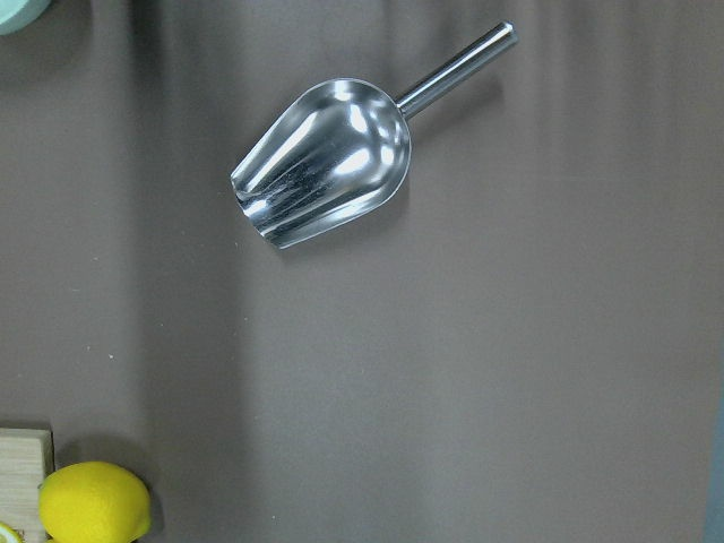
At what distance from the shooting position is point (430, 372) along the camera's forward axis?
0.444m

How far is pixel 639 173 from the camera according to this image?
1.390 ft

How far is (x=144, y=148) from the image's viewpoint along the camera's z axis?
415mm

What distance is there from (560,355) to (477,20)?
0.280 metres

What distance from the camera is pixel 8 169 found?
1.364 feet

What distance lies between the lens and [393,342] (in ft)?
1.444

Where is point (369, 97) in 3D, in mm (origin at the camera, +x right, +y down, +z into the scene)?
(4, -122, 372)

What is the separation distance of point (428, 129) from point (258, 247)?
0.546 ft

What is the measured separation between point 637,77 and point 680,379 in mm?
255

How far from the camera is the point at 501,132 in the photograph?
418 mm

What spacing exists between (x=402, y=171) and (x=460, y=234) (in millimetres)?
83

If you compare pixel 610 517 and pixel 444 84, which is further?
pixel 610 517

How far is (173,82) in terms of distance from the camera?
409 mm

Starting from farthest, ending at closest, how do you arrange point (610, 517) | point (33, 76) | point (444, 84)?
point (610, 517)
point (33, 76)
point (444, 84)

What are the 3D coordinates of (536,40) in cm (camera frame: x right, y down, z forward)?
(13.6, -18.0, 40.9)

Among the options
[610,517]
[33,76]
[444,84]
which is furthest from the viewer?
[610,517]

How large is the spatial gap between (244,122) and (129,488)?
0.305 m

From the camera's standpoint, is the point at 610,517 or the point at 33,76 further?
the point at 610,517

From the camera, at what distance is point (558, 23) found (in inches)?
16.03

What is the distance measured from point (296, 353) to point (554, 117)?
28.5 centimetres

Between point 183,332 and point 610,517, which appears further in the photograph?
point 610,517

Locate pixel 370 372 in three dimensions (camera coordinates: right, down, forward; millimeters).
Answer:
(6, 87, 443)

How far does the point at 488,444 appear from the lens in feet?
1.487
